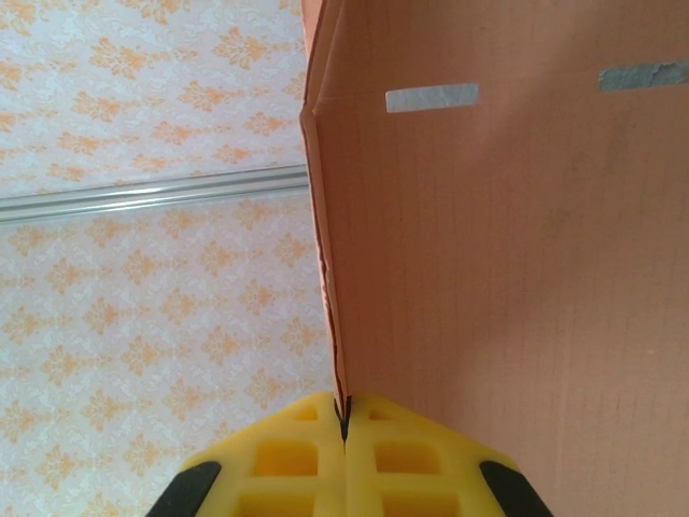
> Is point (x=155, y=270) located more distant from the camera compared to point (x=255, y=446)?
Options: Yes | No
Yes
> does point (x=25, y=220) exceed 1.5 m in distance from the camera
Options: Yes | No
No
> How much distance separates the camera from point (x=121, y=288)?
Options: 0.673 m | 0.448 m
0.673 m
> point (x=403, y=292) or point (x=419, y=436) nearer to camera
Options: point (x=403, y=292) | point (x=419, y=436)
point (x=419, y=436)
